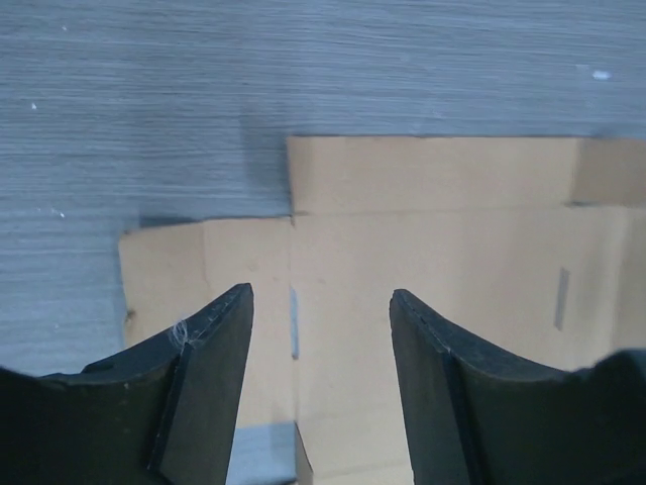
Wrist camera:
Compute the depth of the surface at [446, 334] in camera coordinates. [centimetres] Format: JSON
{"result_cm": 9.6}
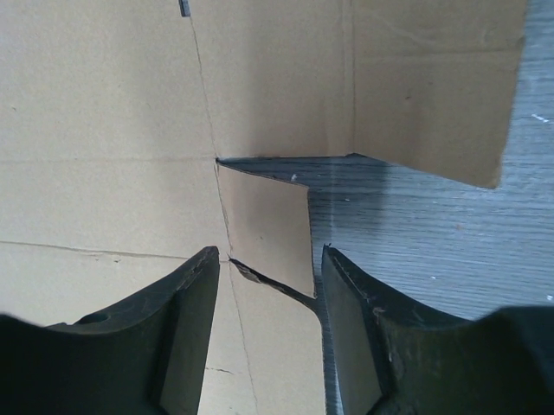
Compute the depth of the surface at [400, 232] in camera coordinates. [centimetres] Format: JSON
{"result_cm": 15.4}
